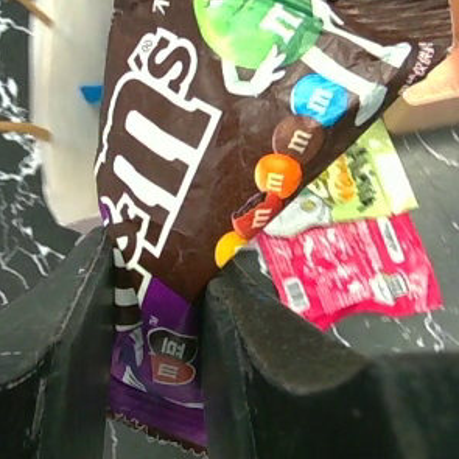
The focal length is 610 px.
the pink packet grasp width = 6.1 centimeters
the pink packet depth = 42.0 centimeters
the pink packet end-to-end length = 10.3 centimeters
